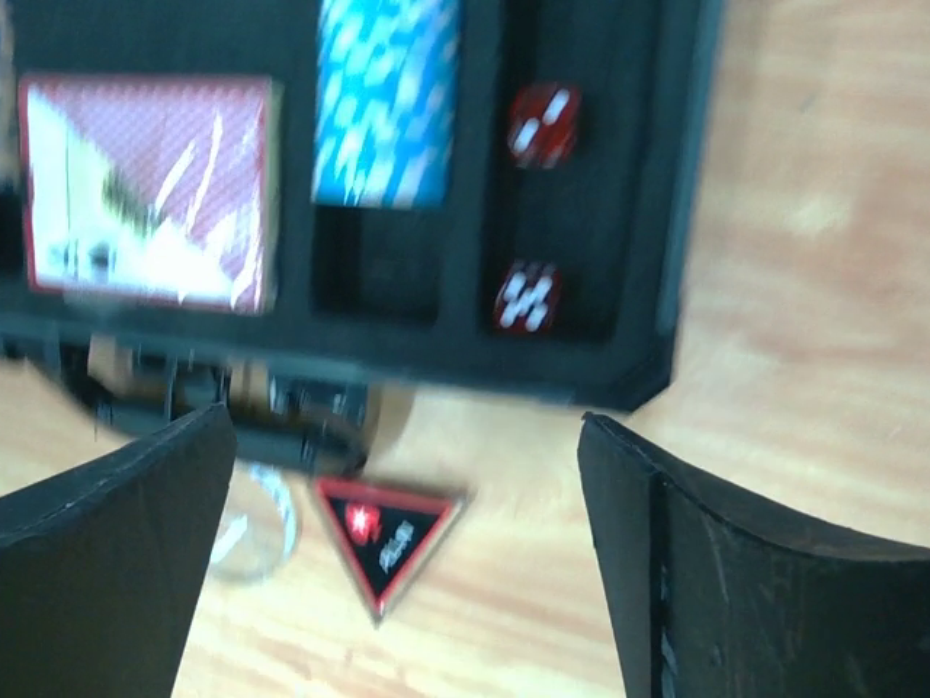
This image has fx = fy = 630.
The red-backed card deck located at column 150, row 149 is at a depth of 0.191 meters.
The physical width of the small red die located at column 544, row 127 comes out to 0.019 meters.
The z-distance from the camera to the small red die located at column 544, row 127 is 0.173 meters.
